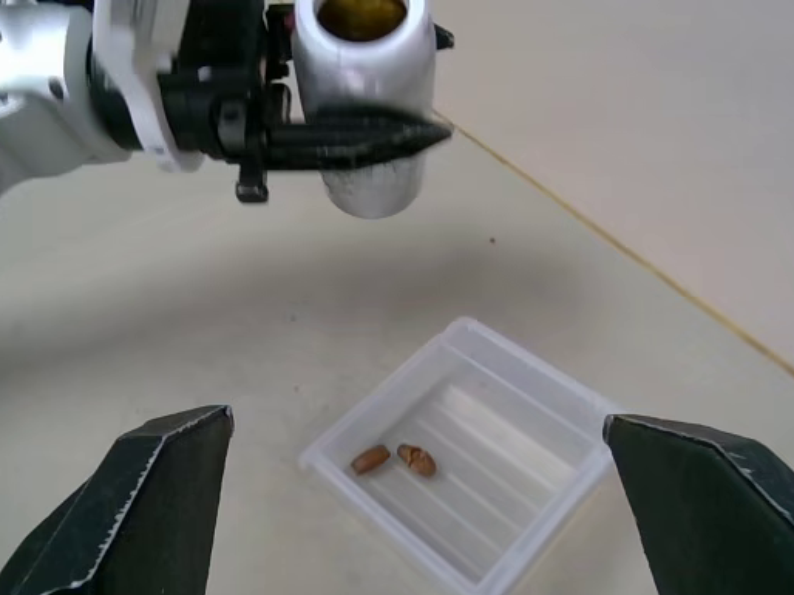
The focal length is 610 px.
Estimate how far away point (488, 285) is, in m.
0.340
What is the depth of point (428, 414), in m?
0.292
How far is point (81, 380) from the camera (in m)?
0.323
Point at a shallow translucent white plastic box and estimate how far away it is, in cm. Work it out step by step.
Position in the image: (510, 428)
Opposite edges: (392, 537), (543, 361)
Size in pixels = √((543 - 392)² + (537 - 361)²) = 232 px
Physical size ≈ 10.6 cm
Distance from the camera = focal length · physical size / size in pixels = 610 · 10.6 / 232 = 27.9 cm
